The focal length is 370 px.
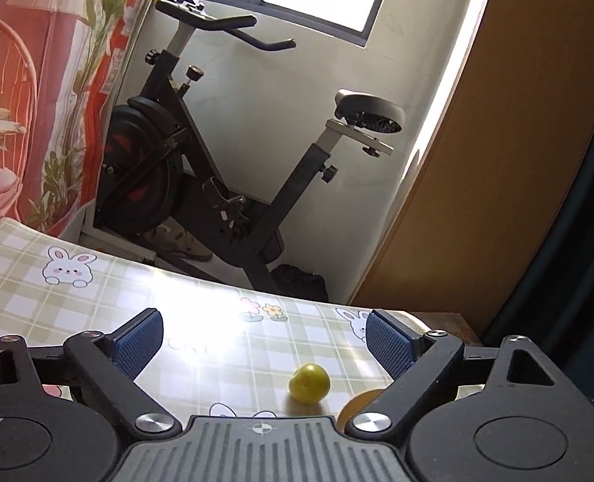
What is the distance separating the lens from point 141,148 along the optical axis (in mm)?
1115

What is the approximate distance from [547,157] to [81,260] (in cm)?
82.0

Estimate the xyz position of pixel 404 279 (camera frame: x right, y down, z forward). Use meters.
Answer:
(0.226, 0.080, 0.751)

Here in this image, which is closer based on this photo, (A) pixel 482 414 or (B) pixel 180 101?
(A) pixel 482 414

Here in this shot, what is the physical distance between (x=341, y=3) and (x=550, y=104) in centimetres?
99.9

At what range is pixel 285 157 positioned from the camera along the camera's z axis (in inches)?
53.17

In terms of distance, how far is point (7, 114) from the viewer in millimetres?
465

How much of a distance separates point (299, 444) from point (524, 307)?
2.557 feet

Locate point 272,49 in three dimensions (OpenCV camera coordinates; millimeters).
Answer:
(-74, -646, 1131)

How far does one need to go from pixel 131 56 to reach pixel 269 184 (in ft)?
2.573

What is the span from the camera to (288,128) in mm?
1306

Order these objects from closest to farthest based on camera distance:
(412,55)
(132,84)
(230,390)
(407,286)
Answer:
(230,390), (407,286), (412,55), (132,84)

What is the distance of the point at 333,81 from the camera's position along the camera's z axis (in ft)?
3.936

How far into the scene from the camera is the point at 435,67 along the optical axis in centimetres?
112.6

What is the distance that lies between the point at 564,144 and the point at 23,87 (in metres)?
1.015

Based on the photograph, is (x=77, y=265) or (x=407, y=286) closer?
(x=77, y=265)

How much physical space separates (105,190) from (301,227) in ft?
2.471

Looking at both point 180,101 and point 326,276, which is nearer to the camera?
point 180,101

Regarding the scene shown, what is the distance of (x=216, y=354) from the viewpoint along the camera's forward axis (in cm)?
41.0

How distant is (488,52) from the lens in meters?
0.555

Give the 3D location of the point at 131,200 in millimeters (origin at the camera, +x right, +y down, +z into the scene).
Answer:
(-574, -138, 1192)

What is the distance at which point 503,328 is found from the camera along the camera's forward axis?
69.8cm

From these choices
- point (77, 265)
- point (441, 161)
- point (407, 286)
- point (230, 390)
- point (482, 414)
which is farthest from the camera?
point (407, 286)
